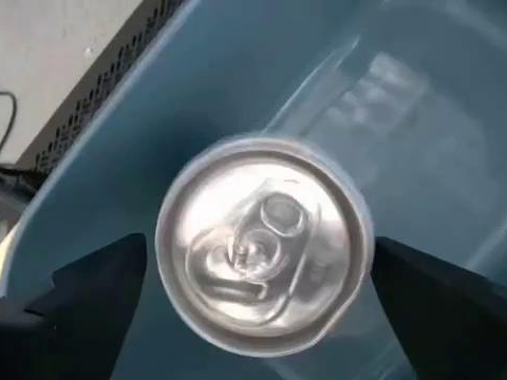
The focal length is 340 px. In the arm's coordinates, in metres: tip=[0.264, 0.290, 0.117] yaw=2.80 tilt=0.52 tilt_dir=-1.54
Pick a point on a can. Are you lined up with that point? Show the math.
Can: pixel (263, 236)
Spot straight below the gripper: (259, 252)
Gap right in the image ≈ 0.002 m
Gap up in the image ≈ 0.005 m
Image right, in the arm's axes = (cos(yaw), sin(yaw)) = (cos(2.80), sin(2.80)) = (-0.942, 0.335)
Image up, in the arm's axes = (-sin(yaw), cos(yaw)) = (-0.335, -0.942)
Move = gap right * image right + gap up * image up = 0.002 * (-0.942, 0.335) + 0.005 * (-0.335, -0.942) = (-0.004, -0.004) m
Goal = tip + move = (0.264, 0.290) + (-0.004, -0.004) = (0.260, 0.286) m
Distance to move = sqrt((-0.004)^2 + (-0.004)^2) = 0.006 m
Lined up (within 0.02 m)? 0.006 < 0.02, so yes
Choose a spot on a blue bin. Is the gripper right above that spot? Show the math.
Blue bin: pixel (413, 83)
Spot straight below the gripper: (259, 252)
Gap right in the image ≈ 0.080 m
Gap up in the image ≈ 0.095 m
Image right, in the arm's axes = (cos(yaw), sin(yaw)) = (cos(2.80), sin(2.80)) = (-0.942, 0.335)
Image up, in the arm's axes = (-sin(yaw), cos(yaw)) = (-0.335, -0.942)
Move = gap right * image right + gap up * image up = 0.080 * (-0.942, 0.335) + 0.095 * (-0.335, -0.942) = (-0.107, -0.063) m
Goal = tip + move = (0.264, 0.290) + (-0.107, -0.063) = (0.157, 0.227) m
Distance to move = sqrt((-0.107)^2 + (-0.063)^2) = 0.124 m
Lined up (within 0.02 m)? 0.124 >= 0.02, so no
